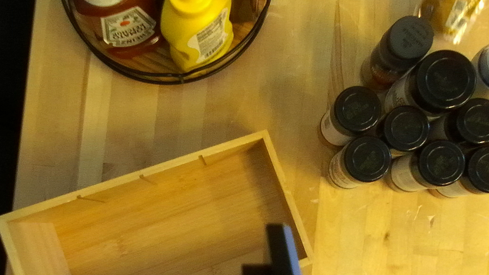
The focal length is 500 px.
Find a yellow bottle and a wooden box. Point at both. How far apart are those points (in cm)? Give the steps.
Yellow bottle: pixel (197, 30), depth ≈ 45.2 cm
Wooden box: pixel (127, 249), depth ≈ 57.2 cm
Offset across the image ≈ 22.5 cm
Depth offset = 57.2 - 45.2 = 12.0 cm
Distance = √(offset across the image² + depth offset²) = √(22.5² + 12.0²) = 25.5 cm
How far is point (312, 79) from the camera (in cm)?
58.1
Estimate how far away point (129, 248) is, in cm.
57.2
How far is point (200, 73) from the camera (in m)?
0.565
